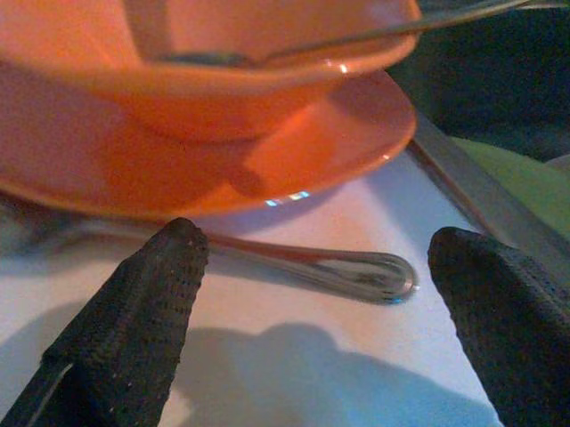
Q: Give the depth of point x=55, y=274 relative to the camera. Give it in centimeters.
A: Approximately 13.1 cm
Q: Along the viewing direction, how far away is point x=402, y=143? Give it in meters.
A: Approximately 0.168 m
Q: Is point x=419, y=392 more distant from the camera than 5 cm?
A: Yes
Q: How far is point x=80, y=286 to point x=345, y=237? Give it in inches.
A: Approximately 4.0 in
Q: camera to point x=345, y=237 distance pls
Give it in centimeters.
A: Approximately 15.2 cm
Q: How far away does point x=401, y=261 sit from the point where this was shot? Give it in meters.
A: Approximately 0.145 m
